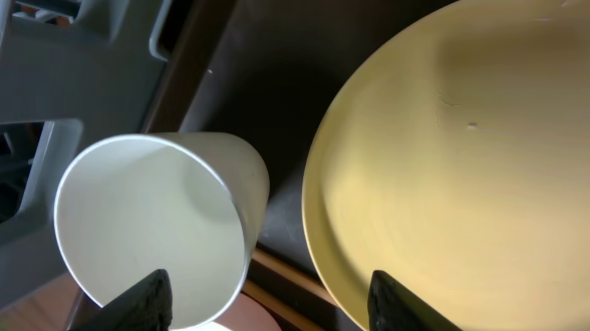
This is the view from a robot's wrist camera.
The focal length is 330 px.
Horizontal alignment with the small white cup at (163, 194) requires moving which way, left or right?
left

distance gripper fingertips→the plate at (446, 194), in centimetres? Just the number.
12.2

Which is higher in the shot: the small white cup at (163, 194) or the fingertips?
the small white cup at (163, 194)

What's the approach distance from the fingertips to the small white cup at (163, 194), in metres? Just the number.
0.082

